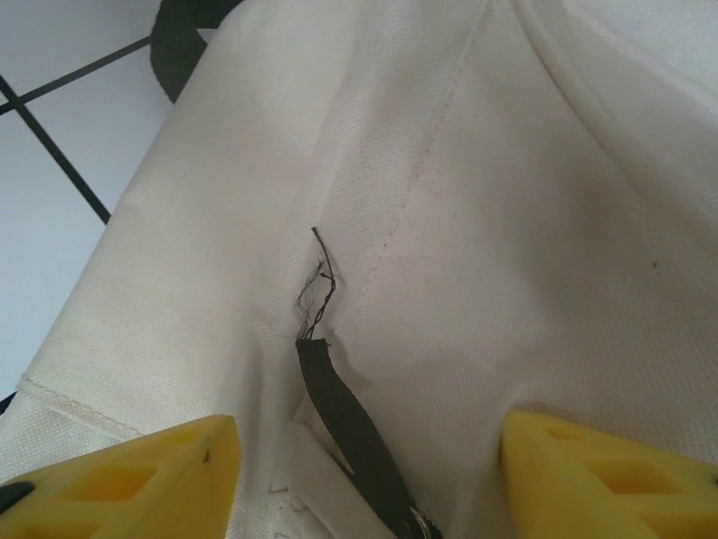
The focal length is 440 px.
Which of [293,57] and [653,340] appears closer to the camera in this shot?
[653,340]

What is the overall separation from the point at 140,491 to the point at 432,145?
96 millimetres

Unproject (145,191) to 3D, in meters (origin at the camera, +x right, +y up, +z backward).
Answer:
(-0.064, 0.025, -0.133)

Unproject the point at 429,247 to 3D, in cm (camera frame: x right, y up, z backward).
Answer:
(1.8, 0.7, -11.2)

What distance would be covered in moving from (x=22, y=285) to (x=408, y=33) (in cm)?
15.5

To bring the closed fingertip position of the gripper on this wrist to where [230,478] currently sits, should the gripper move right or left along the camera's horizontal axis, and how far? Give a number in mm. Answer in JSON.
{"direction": "left", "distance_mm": 28}

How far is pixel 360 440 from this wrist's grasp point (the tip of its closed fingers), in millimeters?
8

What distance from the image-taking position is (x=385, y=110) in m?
0.117

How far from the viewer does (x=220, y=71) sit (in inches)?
5.26

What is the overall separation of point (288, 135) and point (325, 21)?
0.114ft

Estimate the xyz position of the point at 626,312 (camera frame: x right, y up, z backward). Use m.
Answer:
(0.060, -0.009, -0.099)

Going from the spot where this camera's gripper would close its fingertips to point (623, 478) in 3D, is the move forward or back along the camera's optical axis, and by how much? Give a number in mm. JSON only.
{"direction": "back", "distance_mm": 23}

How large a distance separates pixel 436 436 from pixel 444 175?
0.063m

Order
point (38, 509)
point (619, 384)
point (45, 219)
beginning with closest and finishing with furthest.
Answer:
point (38, 509), point (619, 384), point (45, 219)

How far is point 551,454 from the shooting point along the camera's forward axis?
2.77 inches

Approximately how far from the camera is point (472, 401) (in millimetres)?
99

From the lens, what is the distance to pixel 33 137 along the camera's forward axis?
17.2 cm

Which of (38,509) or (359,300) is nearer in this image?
(38,509)

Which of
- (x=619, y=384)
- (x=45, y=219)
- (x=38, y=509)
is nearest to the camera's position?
(x=38, y=509)

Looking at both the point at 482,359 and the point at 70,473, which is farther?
the point at 482,359

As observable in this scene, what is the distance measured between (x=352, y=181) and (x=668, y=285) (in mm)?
77

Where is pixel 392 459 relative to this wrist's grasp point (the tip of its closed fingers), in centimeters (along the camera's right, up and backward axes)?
(0.5, -0.7, -0.6)

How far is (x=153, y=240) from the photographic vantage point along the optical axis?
0.130 m

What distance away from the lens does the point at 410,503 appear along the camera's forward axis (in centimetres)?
9.6

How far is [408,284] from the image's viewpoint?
0.111 metres

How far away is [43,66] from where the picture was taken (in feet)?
0.594

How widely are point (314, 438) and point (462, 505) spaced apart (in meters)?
0.037
